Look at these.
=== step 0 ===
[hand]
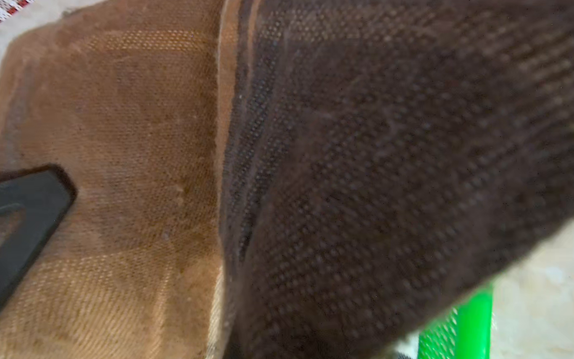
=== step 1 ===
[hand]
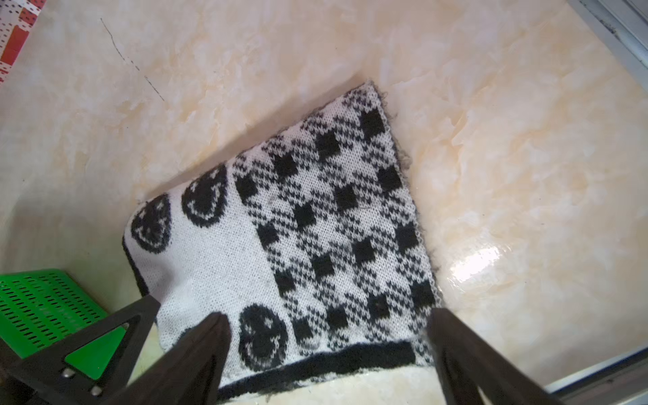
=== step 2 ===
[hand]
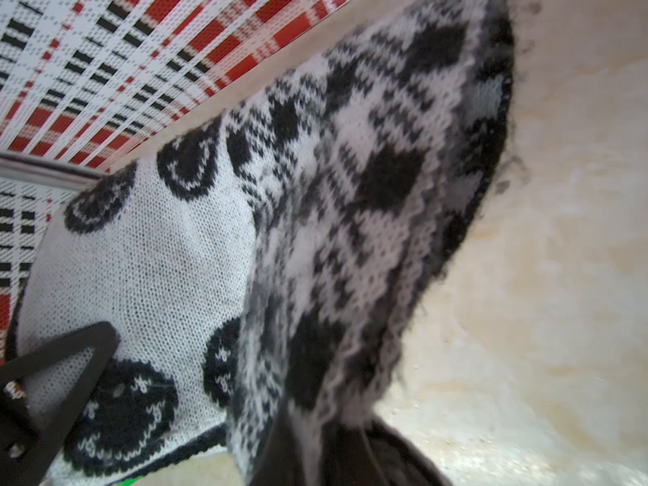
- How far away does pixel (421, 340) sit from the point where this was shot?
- Approximately 30.6 cm.
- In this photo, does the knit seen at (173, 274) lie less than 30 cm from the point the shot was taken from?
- Yes.
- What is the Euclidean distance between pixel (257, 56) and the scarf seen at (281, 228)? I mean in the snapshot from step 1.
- Approximately 17.8 cm.
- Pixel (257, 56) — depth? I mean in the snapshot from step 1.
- Approximately 24.8 cm.
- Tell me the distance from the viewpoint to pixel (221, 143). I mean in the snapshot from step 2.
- Approximately 16.2 cm.
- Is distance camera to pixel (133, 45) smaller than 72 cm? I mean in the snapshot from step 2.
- Yes.
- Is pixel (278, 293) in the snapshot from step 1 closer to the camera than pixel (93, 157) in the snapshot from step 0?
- No.
